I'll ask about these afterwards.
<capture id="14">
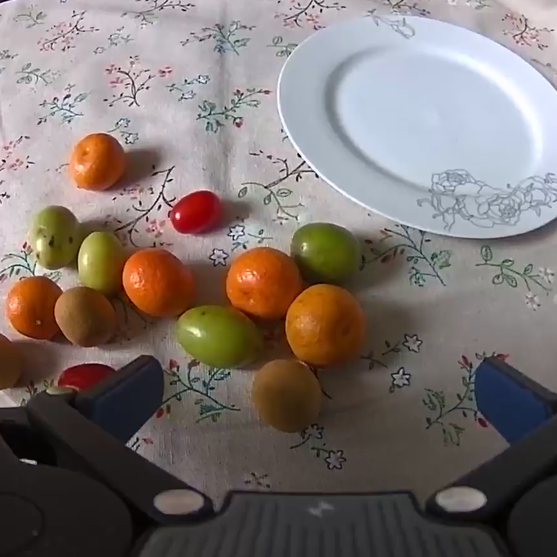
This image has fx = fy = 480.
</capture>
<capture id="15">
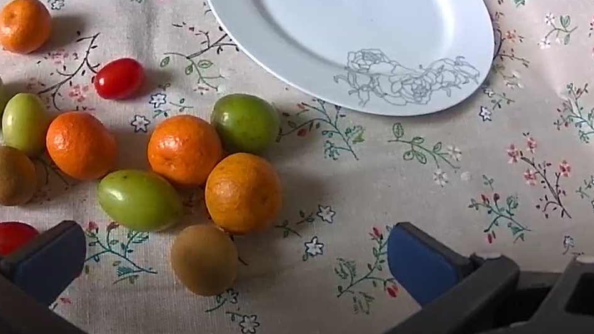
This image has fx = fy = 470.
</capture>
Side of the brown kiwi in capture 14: left.
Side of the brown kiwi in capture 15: left.
